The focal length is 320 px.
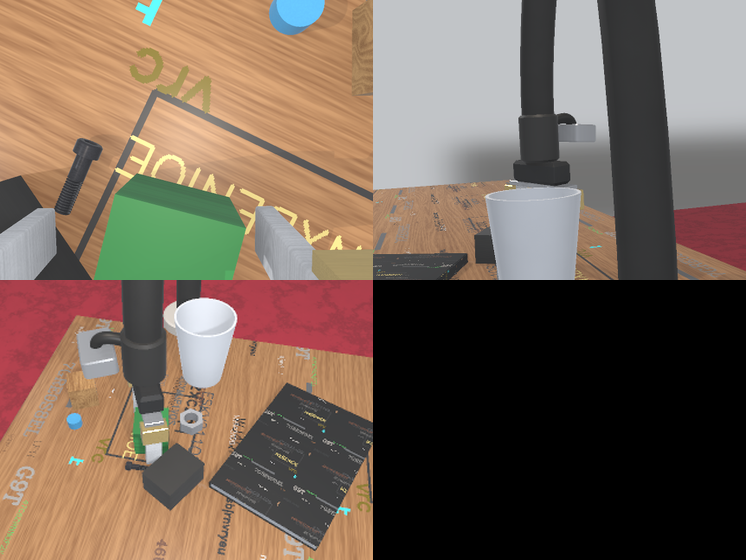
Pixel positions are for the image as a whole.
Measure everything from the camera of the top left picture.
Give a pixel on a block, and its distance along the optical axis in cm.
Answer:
(12,208), 13.6 cm

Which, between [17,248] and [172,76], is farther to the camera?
[172,76]

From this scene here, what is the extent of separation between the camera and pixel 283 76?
0.500 ft

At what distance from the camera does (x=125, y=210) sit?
0.110 metres

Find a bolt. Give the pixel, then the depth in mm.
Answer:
(77,174), 146 mm

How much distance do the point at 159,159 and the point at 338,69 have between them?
94 millimetres

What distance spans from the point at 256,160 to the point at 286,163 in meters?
0.014

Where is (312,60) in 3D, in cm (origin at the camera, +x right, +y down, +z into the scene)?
(5.9, -3.7, 15.2)

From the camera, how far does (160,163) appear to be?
155 millimetres

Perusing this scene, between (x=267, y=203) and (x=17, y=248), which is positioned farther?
(x=267, y=203)

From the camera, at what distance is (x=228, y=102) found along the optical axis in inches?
6.03

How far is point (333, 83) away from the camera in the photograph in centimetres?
15.2

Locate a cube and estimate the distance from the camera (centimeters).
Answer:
(169,238), 11.0 centimeters

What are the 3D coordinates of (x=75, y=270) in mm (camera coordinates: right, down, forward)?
(-52, 61, 150)

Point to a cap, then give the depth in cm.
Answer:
(296, 9), 13.8 cm

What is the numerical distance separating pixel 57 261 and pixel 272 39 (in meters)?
0.141

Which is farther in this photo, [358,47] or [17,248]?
[358,47]

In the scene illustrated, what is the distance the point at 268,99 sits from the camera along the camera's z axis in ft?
0.502

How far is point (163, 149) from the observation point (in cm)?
15.5

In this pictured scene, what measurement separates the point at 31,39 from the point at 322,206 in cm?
16.1

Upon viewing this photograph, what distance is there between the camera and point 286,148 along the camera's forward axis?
154 millimetres
